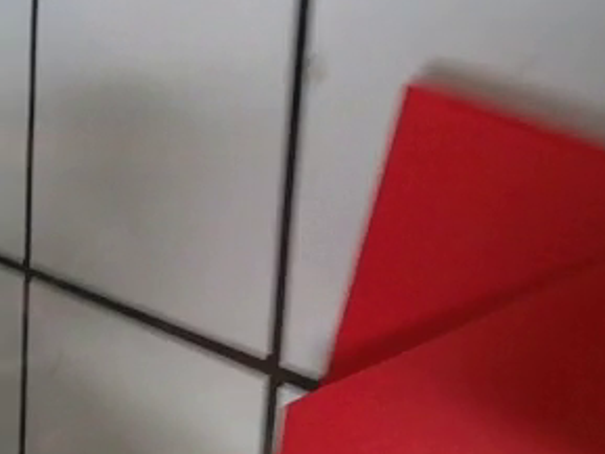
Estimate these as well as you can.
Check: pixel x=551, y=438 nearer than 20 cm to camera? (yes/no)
Yes.
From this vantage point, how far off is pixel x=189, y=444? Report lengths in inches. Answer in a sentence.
The depth of pixel x=189, y=444 is 6.9 in.
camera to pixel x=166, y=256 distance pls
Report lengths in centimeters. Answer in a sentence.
The distance between the lens and pixel x=166, y=256 is 17.9 cm.
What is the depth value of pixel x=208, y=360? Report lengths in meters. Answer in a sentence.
The depth of pixel x=208, y=360 is 0.170 m.
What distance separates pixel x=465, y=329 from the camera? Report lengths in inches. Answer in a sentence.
Along the camera's viewing axis, pixel x=465, y=329 is 4.7 in out.
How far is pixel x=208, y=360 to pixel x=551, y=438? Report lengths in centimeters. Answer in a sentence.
The estimated distance from pixel x=551, y=438 to pixel x=208, y=360 is 7.9 cm.
